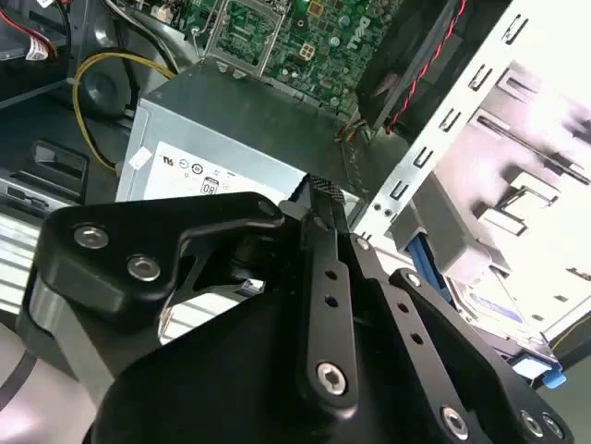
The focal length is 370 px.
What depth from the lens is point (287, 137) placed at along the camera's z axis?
24.6 cm

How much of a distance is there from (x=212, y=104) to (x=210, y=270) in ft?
0.511

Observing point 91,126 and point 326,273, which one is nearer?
point 326,273

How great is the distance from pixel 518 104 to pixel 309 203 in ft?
0.955

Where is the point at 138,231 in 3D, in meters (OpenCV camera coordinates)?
(-0.034, 0.002, 0.081)

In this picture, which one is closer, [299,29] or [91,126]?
[299,29]

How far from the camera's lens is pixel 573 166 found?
0.339 metres

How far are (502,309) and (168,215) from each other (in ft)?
1.070

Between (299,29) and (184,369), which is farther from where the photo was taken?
(299,29)

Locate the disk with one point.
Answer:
(489,306)

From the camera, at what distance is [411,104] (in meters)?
0.189

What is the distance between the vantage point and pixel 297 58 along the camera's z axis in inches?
11.98

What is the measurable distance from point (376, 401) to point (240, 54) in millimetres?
302

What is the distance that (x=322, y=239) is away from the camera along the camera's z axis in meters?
0.113

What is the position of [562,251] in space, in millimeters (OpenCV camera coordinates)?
(317, 36, 427)

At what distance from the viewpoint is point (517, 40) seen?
15.8cm

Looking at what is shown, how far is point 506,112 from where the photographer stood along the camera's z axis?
0.337 m

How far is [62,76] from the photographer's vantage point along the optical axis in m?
0.316
